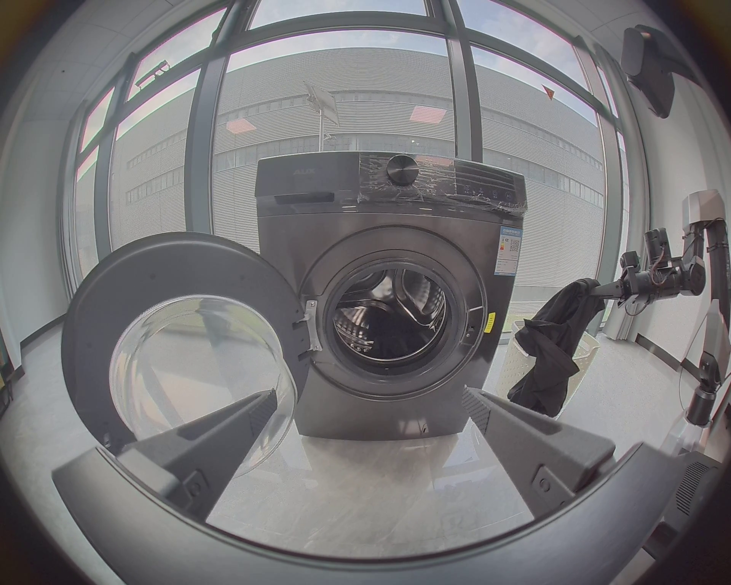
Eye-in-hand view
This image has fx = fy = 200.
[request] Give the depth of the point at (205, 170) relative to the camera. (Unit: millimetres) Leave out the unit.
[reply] 845
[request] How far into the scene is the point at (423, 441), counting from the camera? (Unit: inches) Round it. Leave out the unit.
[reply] 23
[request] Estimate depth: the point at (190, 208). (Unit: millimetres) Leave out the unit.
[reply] 814
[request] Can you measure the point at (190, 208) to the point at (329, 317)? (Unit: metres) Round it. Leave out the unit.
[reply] 1.09
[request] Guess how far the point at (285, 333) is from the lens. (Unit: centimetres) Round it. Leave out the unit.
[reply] 36
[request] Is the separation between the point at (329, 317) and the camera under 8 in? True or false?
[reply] false
